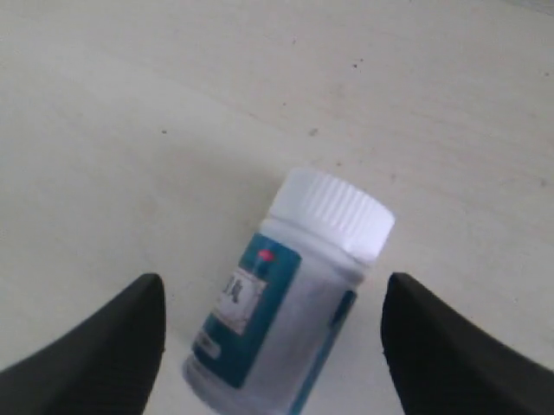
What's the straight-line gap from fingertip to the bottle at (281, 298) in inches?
Around 0.6 in.
